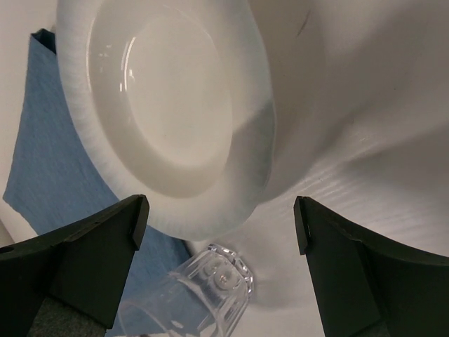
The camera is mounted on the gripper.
the white plate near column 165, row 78 separation from fingertips:
12.3 cm.
L/R of the blue cloth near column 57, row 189 w.r.t. gripper:
Left.
gripper approach distance the blue cloth:
17.0 cm.
